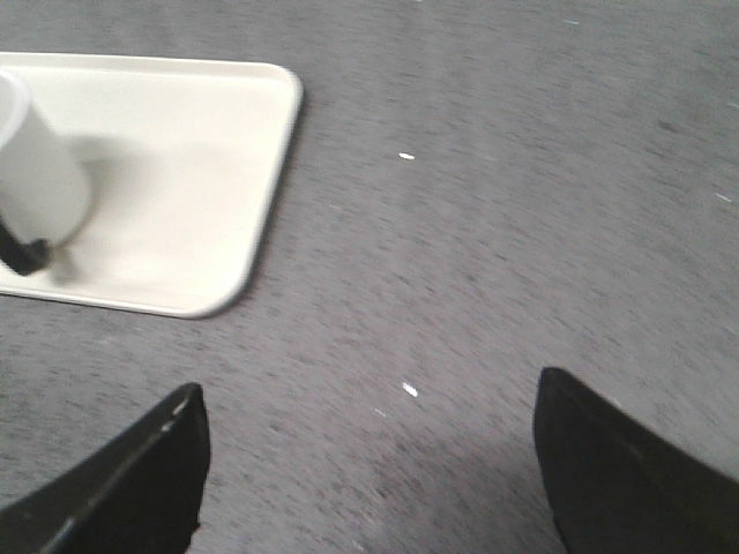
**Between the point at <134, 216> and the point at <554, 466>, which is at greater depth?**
point at <134, 216>

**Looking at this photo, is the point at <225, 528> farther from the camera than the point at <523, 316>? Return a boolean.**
False

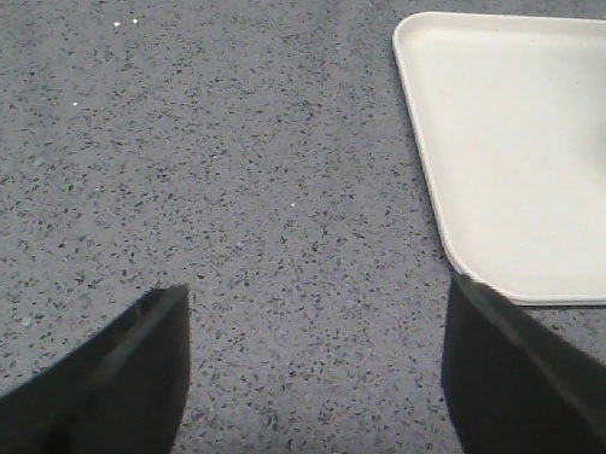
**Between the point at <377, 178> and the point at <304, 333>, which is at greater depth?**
point at <377, 178>

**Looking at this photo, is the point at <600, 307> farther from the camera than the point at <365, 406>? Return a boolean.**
True

